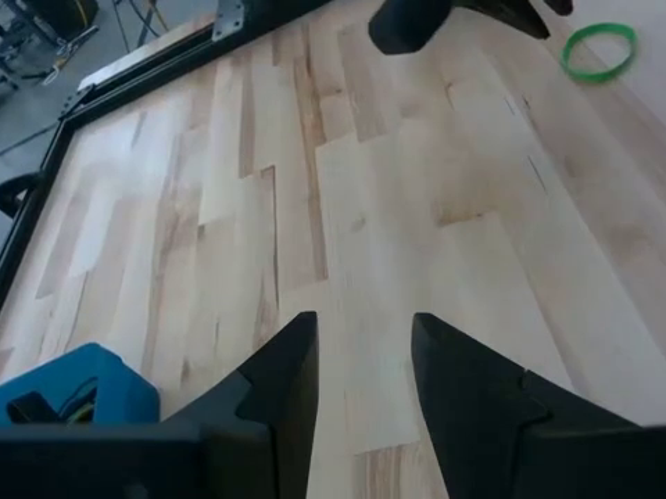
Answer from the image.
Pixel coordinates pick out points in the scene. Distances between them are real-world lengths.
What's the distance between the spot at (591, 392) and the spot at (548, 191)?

138 mm

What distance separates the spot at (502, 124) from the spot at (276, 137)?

226 mm

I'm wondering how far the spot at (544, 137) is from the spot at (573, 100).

41 mm

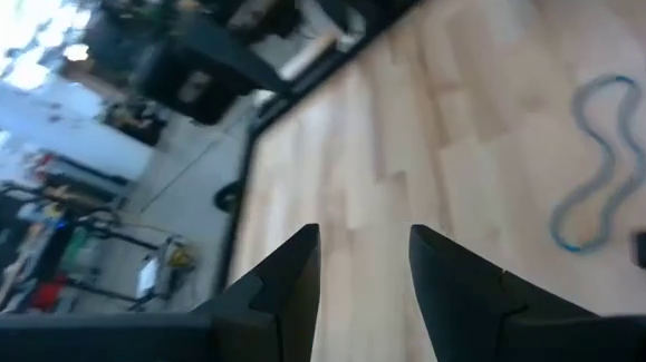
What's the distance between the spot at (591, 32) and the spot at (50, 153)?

5586 mm

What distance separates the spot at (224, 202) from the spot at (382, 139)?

384 mm

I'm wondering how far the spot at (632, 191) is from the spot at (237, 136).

3461 mm

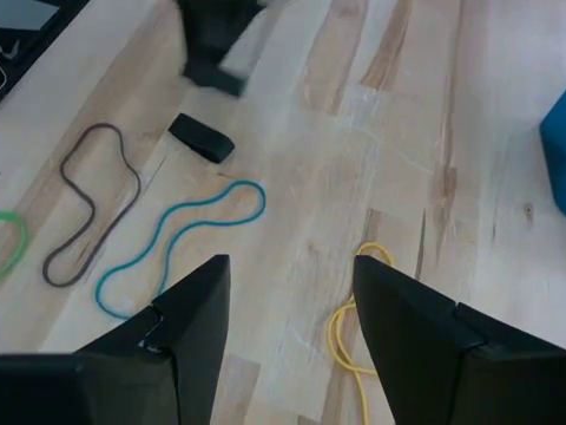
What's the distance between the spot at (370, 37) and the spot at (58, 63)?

304 mm

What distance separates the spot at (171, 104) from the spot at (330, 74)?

152 mm

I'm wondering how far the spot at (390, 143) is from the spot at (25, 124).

306 mm

